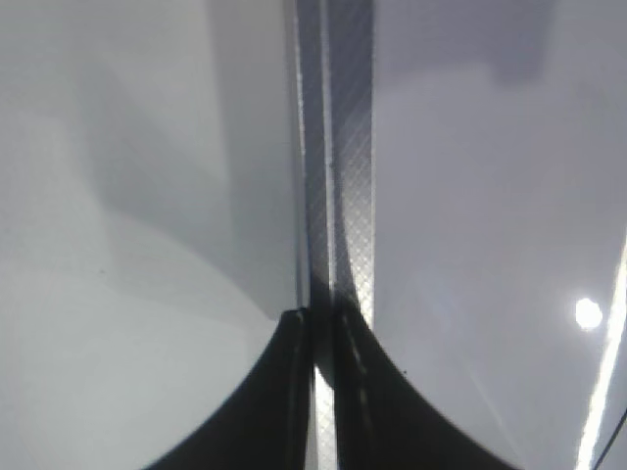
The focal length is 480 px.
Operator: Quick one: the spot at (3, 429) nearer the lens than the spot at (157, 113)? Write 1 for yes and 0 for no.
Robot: 0
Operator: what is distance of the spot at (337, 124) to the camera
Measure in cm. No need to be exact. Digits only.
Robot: 12
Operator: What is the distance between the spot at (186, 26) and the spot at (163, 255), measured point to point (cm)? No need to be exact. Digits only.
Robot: 5
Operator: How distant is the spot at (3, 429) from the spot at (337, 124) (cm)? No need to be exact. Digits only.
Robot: 12
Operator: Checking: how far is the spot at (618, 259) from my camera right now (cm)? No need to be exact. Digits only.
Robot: 15
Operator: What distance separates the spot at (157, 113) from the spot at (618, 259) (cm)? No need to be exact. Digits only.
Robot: 14
